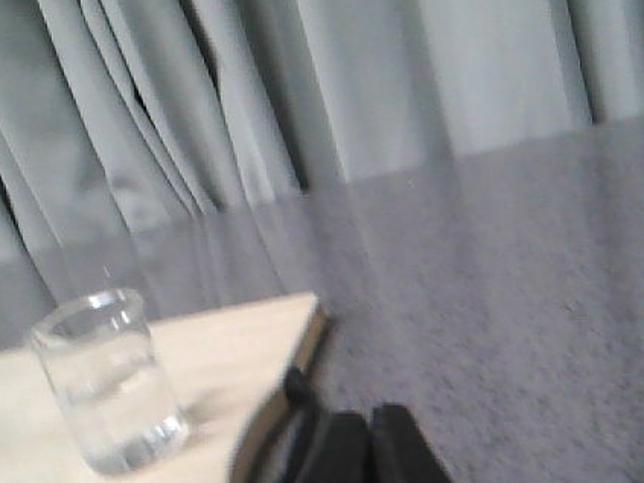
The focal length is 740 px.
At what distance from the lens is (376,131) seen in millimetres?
734

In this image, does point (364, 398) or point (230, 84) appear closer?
point (364, 398)

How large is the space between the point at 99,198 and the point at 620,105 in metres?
0.542

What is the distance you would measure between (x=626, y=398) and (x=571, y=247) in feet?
0.546

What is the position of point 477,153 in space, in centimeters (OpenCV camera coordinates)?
(15.0, -8.5, 71.2)

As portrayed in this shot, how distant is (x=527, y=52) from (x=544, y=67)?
0.82 inches

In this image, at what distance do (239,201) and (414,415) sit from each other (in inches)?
20.01

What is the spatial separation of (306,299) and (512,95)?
0.372 meters

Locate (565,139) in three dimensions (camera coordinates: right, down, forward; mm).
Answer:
(222, -93, 669)

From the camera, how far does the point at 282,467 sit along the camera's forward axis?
0.310 metres

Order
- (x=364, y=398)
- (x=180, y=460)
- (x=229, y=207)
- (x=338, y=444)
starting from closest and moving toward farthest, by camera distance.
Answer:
1. (x=338, y=444)
2. (x=180, y=460)
3. (x=364, y=398)
4. (x=229, y=207)

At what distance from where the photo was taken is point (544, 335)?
0.347 m

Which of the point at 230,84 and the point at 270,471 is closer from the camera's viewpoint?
the point at 270,471

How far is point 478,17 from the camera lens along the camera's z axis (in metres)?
0.684

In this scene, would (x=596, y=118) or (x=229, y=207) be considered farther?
(x=229, y=207)

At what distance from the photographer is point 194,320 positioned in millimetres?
453

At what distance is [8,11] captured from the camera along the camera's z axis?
30.49 inches

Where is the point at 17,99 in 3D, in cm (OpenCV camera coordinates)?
(-30.5, -14.2, 78.6)

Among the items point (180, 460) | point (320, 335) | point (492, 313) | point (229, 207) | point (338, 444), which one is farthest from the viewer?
point (229, 207)

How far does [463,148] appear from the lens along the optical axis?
2.421ft

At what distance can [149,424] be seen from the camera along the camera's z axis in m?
0.311

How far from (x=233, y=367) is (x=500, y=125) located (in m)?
0.440

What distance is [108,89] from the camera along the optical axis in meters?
0.760
